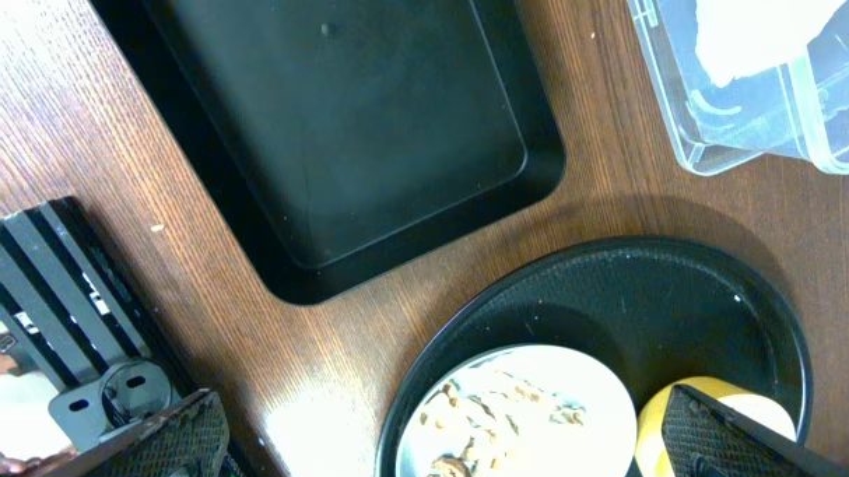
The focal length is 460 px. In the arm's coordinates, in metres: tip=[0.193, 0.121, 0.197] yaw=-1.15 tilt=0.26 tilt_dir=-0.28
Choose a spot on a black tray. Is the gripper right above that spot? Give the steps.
Black tray: pixel (355, 111)
Where the gripper would land: (391, 222)
Error right in the image ≈ -0.020 m
Error up in the image ≈ 0.069 m
Image right, in the arm's axes = (cos(yaw), sin(yaw)) = (cos(-1.15), sin(-1.15)) = (0.408, -0.913)
Image up, in the arm's axes = (-sin(yaw), cos(yaw)) = (0.913, 0.408)
Move = error right × image right + error up × image up = -0.020 × (0.408, -0.913) + 0.069 × (0.913, 0.408) = (0.055, 0.046) m
New position = tip + move = (0.193, 0.121) + (0.055, 0.046) = (0.248, 0.167) m
Distance to move = √(0.055² + 0.046²) = 0.072 m
Lined up (within 0.02 m)? 0.072 ≥ 0.02, so no
